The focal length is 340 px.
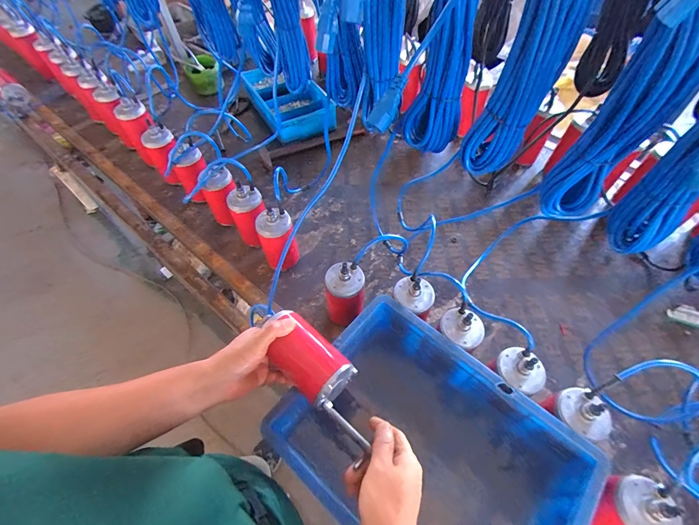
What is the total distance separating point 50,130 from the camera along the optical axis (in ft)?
3.65

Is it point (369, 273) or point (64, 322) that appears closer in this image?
point (369, 273)

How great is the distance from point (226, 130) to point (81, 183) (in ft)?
1.55

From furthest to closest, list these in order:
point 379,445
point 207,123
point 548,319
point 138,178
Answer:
point 138,178 > point 207,123 > point 548,319 > point 379,445

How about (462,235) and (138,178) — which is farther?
(138,178)

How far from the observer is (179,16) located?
131.2cm

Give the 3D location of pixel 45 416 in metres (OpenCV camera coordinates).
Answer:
(-0.328, 0.166, 0.363)

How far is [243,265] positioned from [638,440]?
84.2 centimetres

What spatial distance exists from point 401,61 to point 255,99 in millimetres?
479

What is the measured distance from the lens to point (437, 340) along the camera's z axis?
1.873 ft

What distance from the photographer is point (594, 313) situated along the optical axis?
746 mm

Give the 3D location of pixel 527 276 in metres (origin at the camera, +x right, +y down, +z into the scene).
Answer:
(0.414, 0.032, 0.783)

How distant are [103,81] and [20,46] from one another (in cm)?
41.9

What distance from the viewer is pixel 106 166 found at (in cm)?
97.5

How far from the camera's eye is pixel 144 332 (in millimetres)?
1621

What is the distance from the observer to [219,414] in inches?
52.01

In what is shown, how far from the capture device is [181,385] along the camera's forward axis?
42.6 cm

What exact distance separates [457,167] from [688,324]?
618mm

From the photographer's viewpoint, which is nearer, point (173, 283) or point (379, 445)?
point (379, 445)

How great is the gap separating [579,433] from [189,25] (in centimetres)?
171.4

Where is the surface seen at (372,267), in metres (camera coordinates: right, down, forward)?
(0.056, 0.012, 0.805)

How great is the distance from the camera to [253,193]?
2.393 feet

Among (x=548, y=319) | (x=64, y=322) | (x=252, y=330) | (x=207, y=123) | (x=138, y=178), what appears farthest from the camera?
(x=64, y=322)
